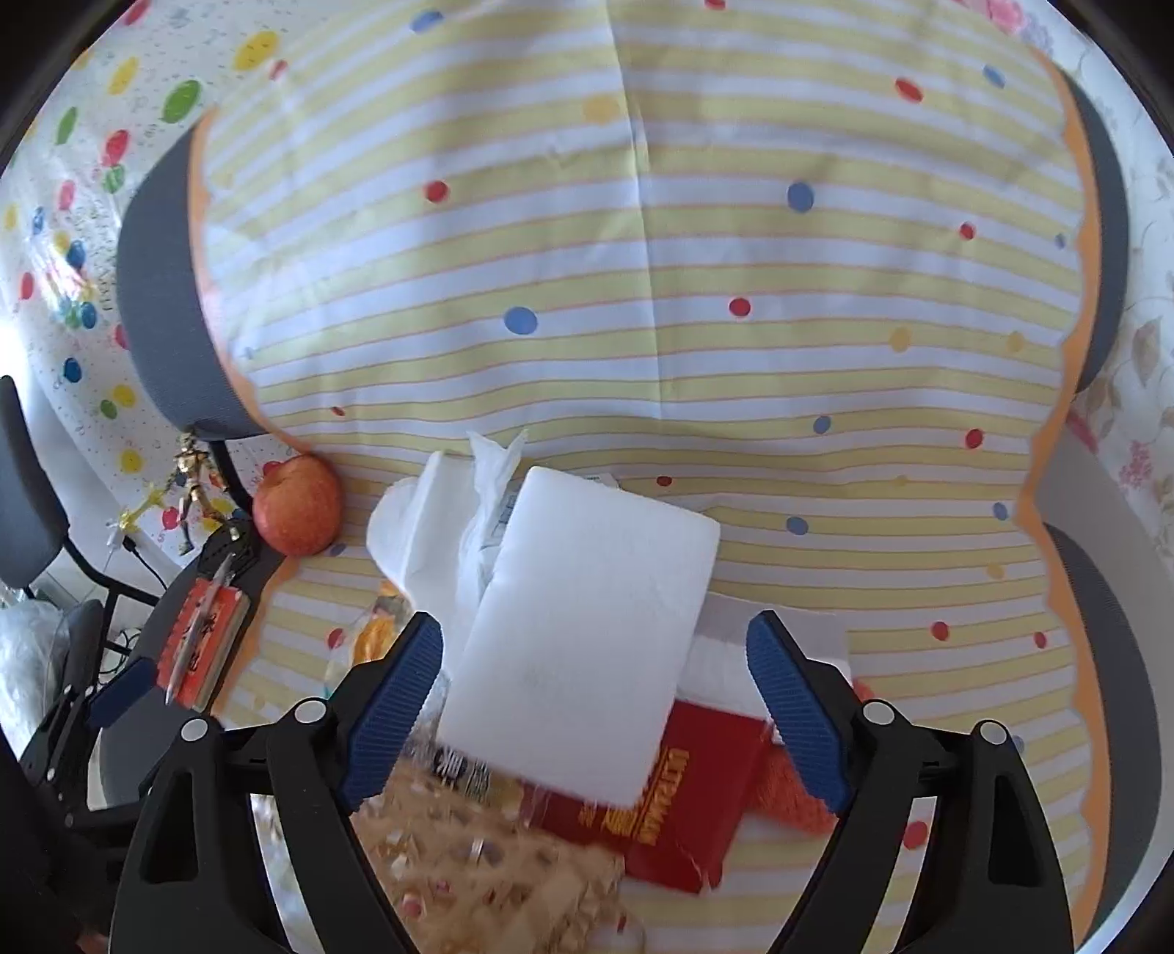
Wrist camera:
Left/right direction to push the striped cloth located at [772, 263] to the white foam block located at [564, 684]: left.
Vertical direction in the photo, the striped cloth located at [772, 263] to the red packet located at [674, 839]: down.
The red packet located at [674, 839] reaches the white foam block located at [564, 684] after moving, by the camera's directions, 4 cm to the left, 7 cm up and 0 cm back.
